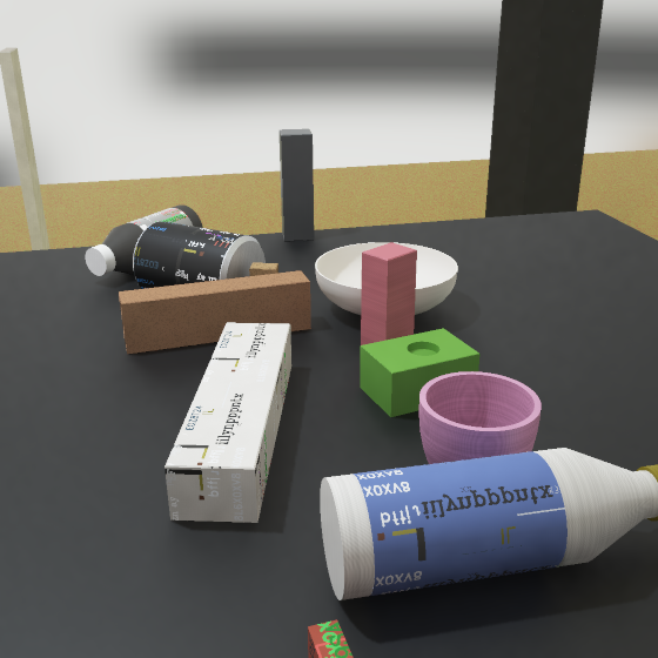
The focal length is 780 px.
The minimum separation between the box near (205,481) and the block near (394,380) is 57 mm.
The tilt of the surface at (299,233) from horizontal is 90°.
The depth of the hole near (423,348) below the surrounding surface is 6 mm.
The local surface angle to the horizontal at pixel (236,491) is 90°.
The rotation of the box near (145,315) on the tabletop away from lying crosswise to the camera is 18°.
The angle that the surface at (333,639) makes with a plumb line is 90°.
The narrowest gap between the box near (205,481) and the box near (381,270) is 60 mm.
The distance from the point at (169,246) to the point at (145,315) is 101 mm.
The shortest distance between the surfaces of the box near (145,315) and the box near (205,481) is 47 mm.
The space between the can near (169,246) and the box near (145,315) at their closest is 7 mm.
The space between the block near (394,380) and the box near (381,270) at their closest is 20 mm.
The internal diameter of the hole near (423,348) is 25 mm.
